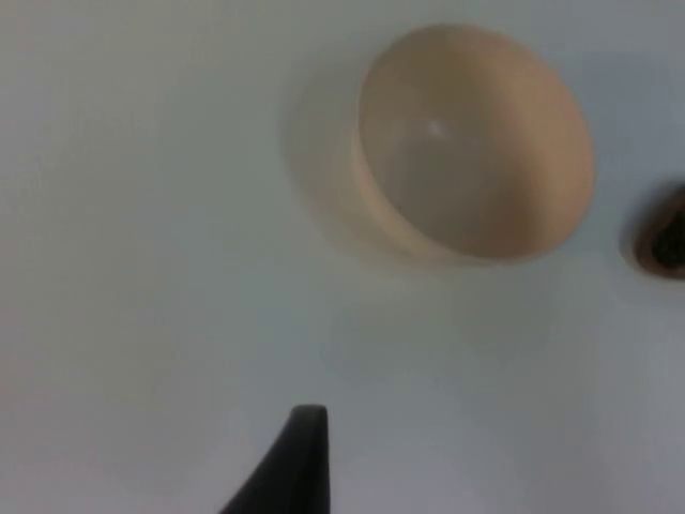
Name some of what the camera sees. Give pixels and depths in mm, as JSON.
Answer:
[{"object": "bowl", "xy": [474, 144], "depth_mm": 446}]

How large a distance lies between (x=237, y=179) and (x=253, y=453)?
0.16 meters

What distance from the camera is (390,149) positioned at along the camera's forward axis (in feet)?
1.41

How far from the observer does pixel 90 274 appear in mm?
351

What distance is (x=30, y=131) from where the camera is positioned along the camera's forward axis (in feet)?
1.20

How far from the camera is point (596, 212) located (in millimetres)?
465

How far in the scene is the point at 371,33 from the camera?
0.45 m

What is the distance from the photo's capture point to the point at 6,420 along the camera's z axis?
0.32 meters

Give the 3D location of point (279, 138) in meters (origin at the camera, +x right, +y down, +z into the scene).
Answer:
(-0.042, -0.081, 0.409)

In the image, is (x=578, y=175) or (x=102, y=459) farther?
(x=578, y=175)

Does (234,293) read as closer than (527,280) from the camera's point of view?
Yes

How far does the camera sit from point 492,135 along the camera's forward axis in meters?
0.43

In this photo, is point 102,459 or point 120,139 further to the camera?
point 120,139

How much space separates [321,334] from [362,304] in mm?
32

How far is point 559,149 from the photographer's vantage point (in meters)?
0.40

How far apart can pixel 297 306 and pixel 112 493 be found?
134 millimetres

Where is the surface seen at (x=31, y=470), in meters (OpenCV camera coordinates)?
(-0.150, 0.096, 0.315)

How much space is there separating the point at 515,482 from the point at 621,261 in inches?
6.85
